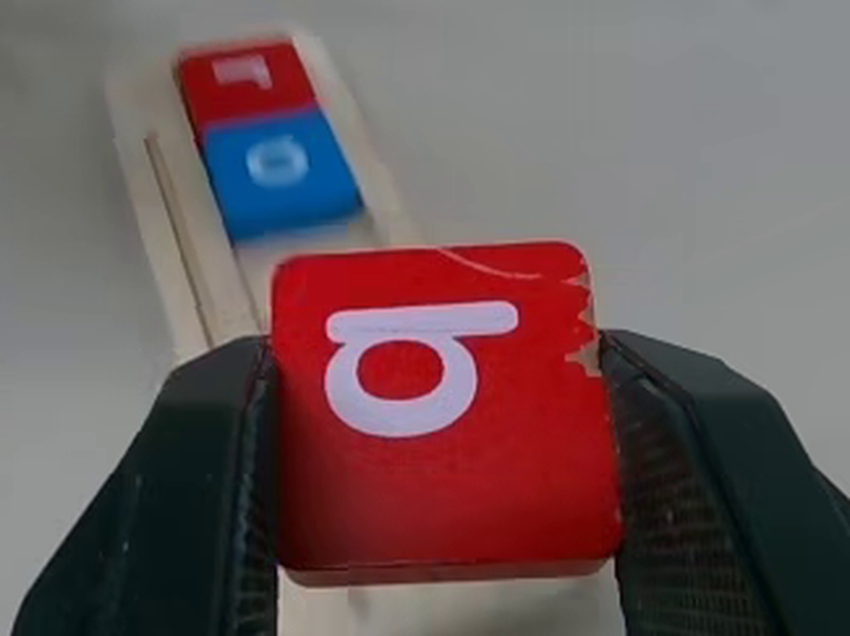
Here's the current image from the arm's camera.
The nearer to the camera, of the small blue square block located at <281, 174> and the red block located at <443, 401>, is the red block.
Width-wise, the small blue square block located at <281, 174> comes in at 3.3 cm.
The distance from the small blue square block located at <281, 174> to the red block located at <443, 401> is 16.0 cm.
